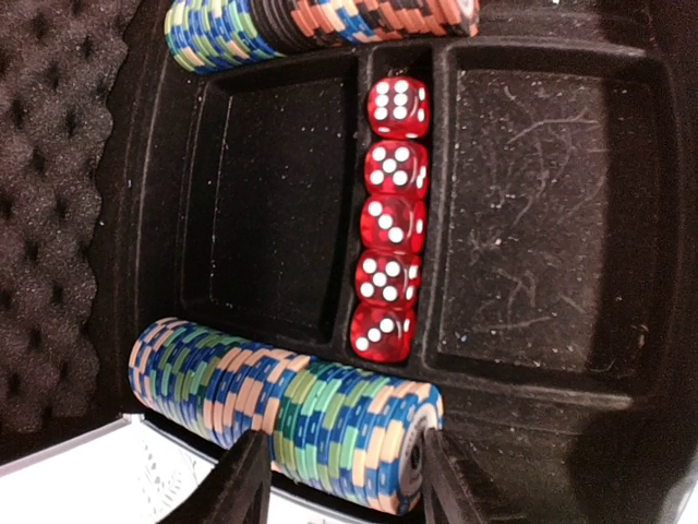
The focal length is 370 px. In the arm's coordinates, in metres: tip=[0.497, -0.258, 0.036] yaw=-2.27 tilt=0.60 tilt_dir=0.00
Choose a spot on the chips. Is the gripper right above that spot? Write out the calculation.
Chips: at (284, 399)
Where the gripper would land: (347, 445)
Offset right in the image ≈ -0.017 m
Offset up in the image ≈ 0.013 m
Image right, in the arm's axes = (cos(yaw), sin(yaw)) = (cos(-2.27), sin(-2.27)) = (-0.644, -0.765)
Image up, in the arm's axes = (-sin(yaw), cos(yaw)) = (0.765, -0.644)
Move = offset right · image right + offset up · image up = -0.017 · (-0.644, -0.765) + 0.013 · (0.765, -0.644) = (0.021, 0.005) m
Target = tip + move = (0.497, -0.258) + (0.021, 0.005) = (0.518, -0.253) m
Distance to move = √(0.021² + 0.005²) = 0.022 m
Lined up (within 0.02 m)? 0.022 ≥ 0.02, so no
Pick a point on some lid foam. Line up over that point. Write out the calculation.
Lid foam: at (55, 197)
Where the gripper would land: (347, 445)
Offset right in the image ≈ -0.105 m
Offset up in the image ≈ 0.075 m
Image right, in the arm's axes = (cos(yaw), sin(yaw)) = (cos(-2.27), sin(-2.27)) = (-0.644, -0.765)
Image up, in the arm's axes = (-sin(yaw), cos(yaw)) = (0.765, -0.644)
Move = offset right · image right + offset up · image up = -0.105 · (-0.644, -0.765) + 0.075 · (0.765, -0.644) = (0.125, 0.032) m
Target = tip + move = (0.497, -0.258) + (0.125, 0.032) = (0.622, -0.226) m
Distance to move = √(0.125² + 0.032²) = 0.129 m
Lined up already (within 0.02 m)? 0.129 ≥ 0.02, so no
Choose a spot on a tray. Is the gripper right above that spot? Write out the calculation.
Tray: at (273, 207)
Where the gripper would land: (347, 445)
Offset right in the image ≈ -0.042 m
Offset up in the image ≈ 0.070 m
Image right, in the arm's axes = (cos(yaw), sin(yaw)) = (cos(-2.27), sin(-2.27)) = (-0.644, -0.765)
Image up, in the arm's axes = (-sin(yaw), cos(yaw)) = (0.765, -0.644)
Move = offset right · image right + offset up · image up = -0.042 · (-0.644, -0.765) + 0.070 · (0.765, -0.644) = (0.081, -0.013) m
Target = tip + move = (0.497, -0.258) + (0.081, -0.013) = (0.578, -0.271) m
Distance to move = √(0.081² + (-0.013)²) = 0.082 m
Lined up (within 0.02 m)? 0.082 ≥ 0.02, so no
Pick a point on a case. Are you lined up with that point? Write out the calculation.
Case: at (545, 217)
Where the gripper would land: (347, 445)
Offset right in the image ≈ 0.052 m
Offset up in the image ≈ 0.063 m
Image right, in the arm's axes = (cos(yaw), sin(yaw)) = (cos(-2.27), sin(-2.27)) = (-0.644, -0.765)
Image up, in the arm's axes = (-sin(yaw), cos(yaw)) = (0.765, -0.644)
Move = offset right · image right + offset up · image up = 0.052 · (-0.644, -0.765) + 0.063 · (0.765, -0.644) = (0.015, -0.080) m
Target = tip + move = (0.497, -0.258) + (0.015, -0.080) = (0.512, -0.338) m
Distance to move = √(0.015² + (-0.080)²) = 0.081 m
Lined up (within 0.02 m)? 0.081 ≥ 0.02, so no
